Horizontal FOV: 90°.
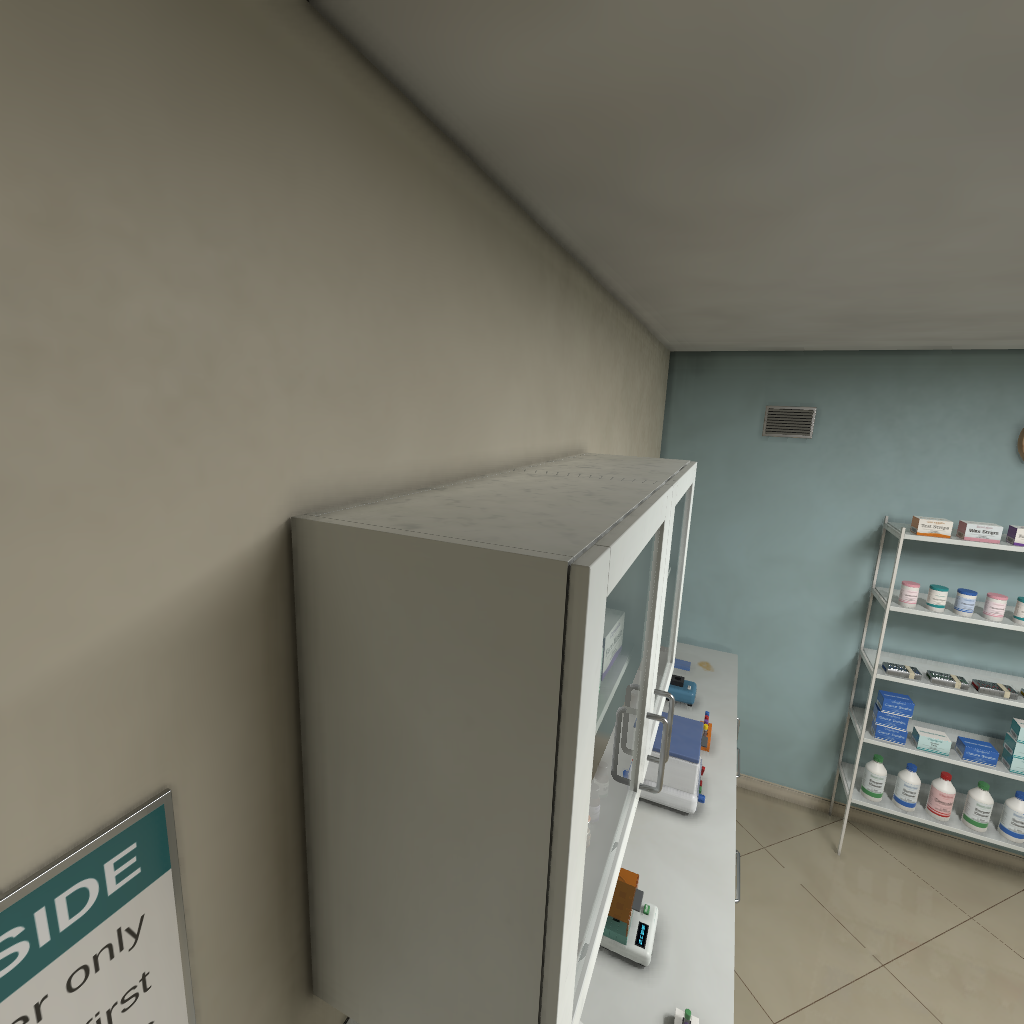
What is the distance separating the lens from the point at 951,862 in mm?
2660

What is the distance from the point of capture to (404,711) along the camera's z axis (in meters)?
0.500

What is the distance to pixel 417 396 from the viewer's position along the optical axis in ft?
2.300

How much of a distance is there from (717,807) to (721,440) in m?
1.860

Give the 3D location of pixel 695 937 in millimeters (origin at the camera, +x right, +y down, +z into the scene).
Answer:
(489, 1133, 1348)

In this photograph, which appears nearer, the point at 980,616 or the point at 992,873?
the point at 980,616

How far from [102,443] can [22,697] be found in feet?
0.578

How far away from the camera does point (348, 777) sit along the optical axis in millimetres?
549

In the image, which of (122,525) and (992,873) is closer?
(122,525)

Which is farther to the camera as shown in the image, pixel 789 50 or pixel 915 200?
pixel 915 200

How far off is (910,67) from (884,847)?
11.663ft

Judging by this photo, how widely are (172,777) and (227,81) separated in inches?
22.94

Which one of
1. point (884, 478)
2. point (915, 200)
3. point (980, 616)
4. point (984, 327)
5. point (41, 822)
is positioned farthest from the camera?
point (884, 478)

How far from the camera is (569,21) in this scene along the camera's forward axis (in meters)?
0.481

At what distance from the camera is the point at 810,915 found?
2343 mm

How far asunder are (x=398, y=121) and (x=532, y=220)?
0.428m

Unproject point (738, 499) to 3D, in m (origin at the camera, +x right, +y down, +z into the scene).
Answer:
(1.289, -0.071, 2.880)

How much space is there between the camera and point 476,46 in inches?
20.43

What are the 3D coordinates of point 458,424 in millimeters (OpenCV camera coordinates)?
(-86, -140, 812)

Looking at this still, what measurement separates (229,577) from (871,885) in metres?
3.398

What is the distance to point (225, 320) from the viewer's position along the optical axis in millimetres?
433

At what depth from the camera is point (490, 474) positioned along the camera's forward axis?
918 mm

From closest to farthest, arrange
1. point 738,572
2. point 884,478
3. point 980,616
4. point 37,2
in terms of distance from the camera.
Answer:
point 37,2 < point 980,616 < point 884,478 < point 738,572
